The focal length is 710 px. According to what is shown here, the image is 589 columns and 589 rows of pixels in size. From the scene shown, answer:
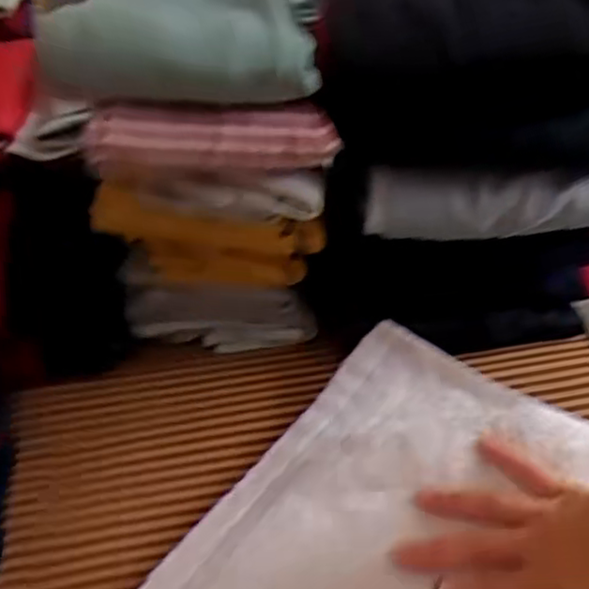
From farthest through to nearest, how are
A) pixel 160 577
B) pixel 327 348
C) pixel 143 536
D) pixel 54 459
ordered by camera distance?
pixel 327 348 > pixel 54 459 > pixel 143 536 > pixel 160 577

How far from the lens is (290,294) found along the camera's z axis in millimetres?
536

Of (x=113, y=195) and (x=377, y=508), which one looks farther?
(x=113, y=195)

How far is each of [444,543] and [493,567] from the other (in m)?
0.03

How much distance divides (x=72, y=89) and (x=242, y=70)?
0.361 feet

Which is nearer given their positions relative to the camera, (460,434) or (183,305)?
(460,434)

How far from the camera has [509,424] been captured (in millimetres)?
468

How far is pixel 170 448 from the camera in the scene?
1.682ft

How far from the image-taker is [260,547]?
425 mm

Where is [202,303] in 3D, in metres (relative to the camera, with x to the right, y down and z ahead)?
(-0.071, 0.007, 0.548)

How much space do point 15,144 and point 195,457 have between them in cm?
38.4

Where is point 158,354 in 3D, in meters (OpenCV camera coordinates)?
(-0.110, 0.048, 0.579)

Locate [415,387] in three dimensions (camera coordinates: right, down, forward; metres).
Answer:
(0.086, 0.066, 0.504)

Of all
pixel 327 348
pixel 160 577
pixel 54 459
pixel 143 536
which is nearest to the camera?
pixel 160 577

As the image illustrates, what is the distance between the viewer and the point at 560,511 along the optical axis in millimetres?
395

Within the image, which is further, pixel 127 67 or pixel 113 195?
pixel 113 195

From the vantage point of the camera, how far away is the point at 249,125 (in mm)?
434

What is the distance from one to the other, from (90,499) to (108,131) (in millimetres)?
249

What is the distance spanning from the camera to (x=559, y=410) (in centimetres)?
48.7

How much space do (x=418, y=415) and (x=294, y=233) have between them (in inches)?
6.05

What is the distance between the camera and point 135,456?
0.51m

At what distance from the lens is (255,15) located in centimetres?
44.8

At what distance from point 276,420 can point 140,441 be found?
0.10 m
